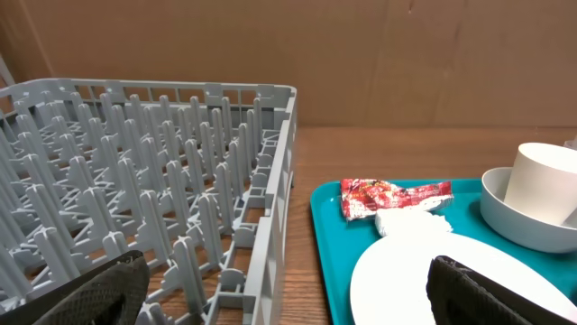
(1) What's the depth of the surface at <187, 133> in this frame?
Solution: 46.5 centimeters
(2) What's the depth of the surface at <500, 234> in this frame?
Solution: 33.4 centimeters
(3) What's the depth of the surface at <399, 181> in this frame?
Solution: 41.1 centimeters
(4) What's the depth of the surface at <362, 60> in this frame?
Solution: 55.2 centimeters
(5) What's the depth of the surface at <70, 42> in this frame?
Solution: 53.0 centimeters
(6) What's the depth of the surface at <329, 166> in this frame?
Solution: 47.8 centimeters
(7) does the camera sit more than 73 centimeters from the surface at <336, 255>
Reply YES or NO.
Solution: NO
